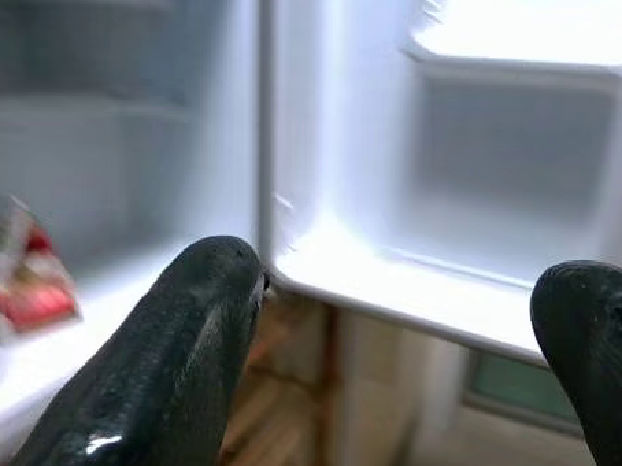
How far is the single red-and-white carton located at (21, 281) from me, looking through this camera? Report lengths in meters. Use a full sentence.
The depth of the single red-and-white carton located at (21, 281) is 0.463 m.
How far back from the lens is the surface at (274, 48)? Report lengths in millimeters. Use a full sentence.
Along the camera's viewing axis, the surface at (274, 48) is 512 mm out.
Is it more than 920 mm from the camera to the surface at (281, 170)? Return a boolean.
false
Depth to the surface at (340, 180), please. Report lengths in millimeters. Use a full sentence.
The range from the camera to the surface at (340, 180) is 581 mm.
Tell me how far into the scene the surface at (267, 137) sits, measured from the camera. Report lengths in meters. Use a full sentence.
Along the camera's viewing axis, the surface at (267, 137) is 0.539 m out.
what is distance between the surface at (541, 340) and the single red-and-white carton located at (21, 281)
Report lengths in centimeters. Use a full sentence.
The distance separating the surface at (541, 340) and the single red-and-white carton located at (21, 281) is roughly 45.4 cm.
